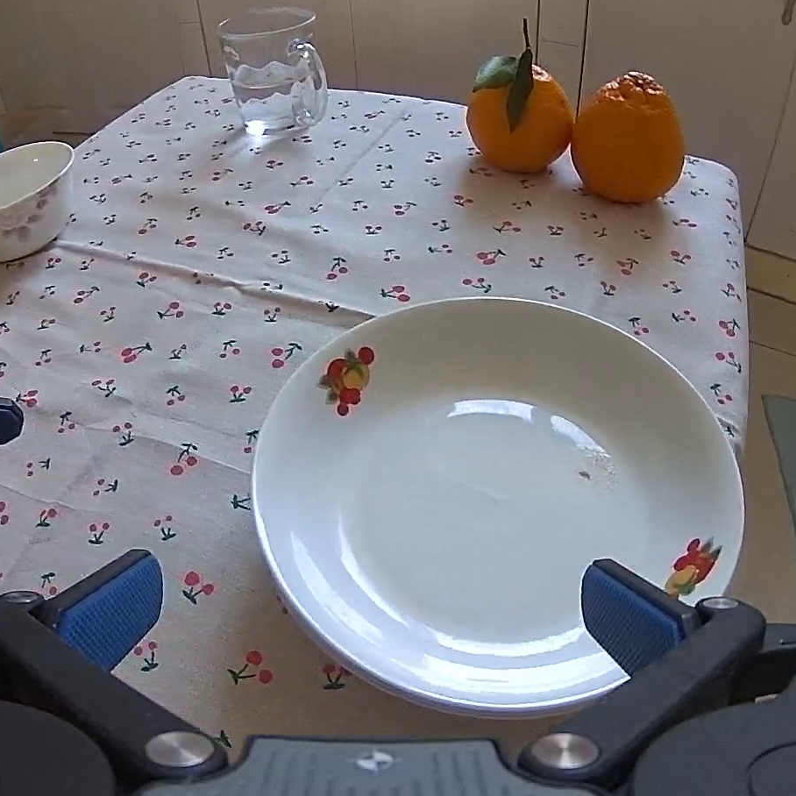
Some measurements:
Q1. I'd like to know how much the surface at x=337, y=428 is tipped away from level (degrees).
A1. ~57°

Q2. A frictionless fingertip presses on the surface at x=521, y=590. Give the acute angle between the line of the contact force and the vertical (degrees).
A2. ~1°

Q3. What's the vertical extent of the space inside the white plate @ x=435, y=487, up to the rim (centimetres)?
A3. ~4.2 centimetres

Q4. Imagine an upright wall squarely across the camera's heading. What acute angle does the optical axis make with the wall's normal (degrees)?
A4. ~48°

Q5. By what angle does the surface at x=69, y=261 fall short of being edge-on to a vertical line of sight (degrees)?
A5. ~90°

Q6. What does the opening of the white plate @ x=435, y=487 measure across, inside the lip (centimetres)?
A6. ~17.2 centimetres

